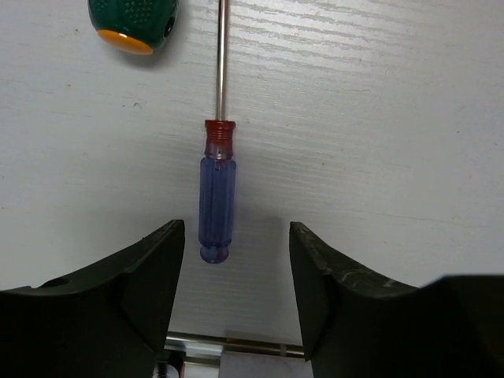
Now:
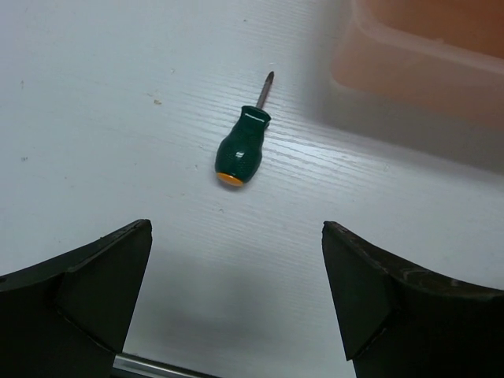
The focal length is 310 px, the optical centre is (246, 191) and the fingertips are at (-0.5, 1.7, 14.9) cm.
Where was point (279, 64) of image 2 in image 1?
out of view
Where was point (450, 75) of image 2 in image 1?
out of view
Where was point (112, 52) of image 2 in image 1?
out of view
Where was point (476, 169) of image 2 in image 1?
out of view
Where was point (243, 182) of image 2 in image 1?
[151, 44]
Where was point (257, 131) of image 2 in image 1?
out of view
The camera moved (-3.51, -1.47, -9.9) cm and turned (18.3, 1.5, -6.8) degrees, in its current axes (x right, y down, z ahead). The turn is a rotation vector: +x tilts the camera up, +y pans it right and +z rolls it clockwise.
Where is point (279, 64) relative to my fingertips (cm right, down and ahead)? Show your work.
Match in image 1: out of view, so can't triangulate
Depth by eye ≈ 26.0 cm
Right of the camera = (x - centre x) * depth / focal length = (279 - 246) * 26.0 / 310 = 2.8 cm
Down from the camera = (y - centre y) * depth / focal length = (64 - 191) * 26.0 / 310 = -10.7 cm
From the fingertips = (right, down, depth) - fingertips = (2.8, -10.7, 26.0) - (-0.5, 1.7, 14.9) = (3.3, -12.4, 11.1) cm
Would the fingertips close on that exact spot? no
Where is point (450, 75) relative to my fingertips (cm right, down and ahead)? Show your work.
Match in image 1: out of view, so can't triangulate
Depth by eye ≈ 18.5 cm
Right of the camera ≈ 12.3 cm
Down from the camera ≈ -7.1 cm
From the fingertips = (right, down, depth) - fingertips = (12.3, -7.1, 18.5) - (-0.5, 1.7, 14.9) = (12.8, -8.8, 3.6) cm
Would the fingertips close on that exact spot? no
